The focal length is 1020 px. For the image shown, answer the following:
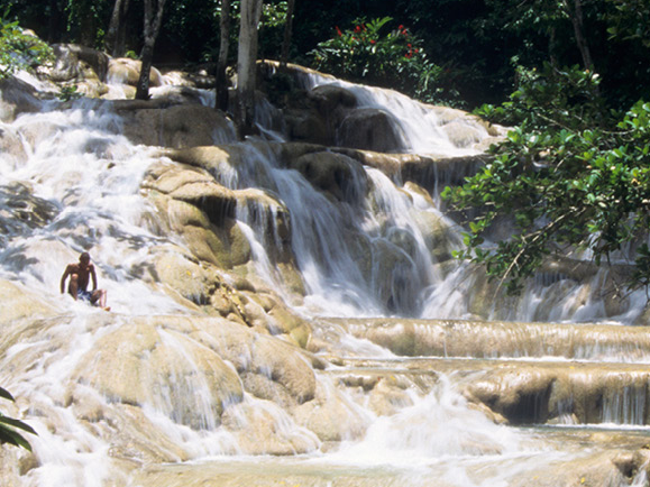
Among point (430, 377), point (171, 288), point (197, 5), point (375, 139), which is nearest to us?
point (430, 377)

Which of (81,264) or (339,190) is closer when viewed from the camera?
(81,264)

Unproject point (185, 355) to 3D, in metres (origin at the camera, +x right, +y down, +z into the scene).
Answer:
(-1.40, 1.13, 10.86)

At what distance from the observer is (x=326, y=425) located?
35.4ft

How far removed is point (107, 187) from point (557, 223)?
37.9 feet

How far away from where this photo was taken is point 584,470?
8459mm

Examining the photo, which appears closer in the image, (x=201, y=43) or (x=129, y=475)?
(x=129, y=475)

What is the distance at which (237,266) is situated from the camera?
52.2ft

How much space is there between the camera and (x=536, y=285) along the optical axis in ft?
54.8

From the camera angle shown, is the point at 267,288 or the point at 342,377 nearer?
the point at 342,377

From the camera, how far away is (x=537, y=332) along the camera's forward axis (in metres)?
13.6

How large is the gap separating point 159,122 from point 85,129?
4.31 ft

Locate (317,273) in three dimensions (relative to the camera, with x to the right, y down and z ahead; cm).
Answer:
(-11, 48, 1696)

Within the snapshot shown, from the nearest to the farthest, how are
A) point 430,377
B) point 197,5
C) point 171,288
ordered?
1. point 430,377
2. point 171,288
3. point 197,5

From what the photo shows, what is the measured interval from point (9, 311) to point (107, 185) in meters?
5.22

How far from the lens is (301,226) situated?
56.8 feet

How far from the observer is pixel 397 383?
11.2 m

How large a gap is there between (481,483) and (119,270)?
7092 millimetres

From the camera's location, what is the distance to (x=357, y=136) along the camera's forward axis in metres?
22.5

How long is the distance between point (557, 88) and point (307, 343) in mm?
7191

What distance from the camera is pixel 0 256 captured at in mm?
14577

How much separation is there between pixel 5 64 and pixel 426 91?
14.2 metres

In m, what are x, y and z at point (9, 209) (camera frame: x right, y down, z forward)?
(-4.57, -0.53, 15.67)
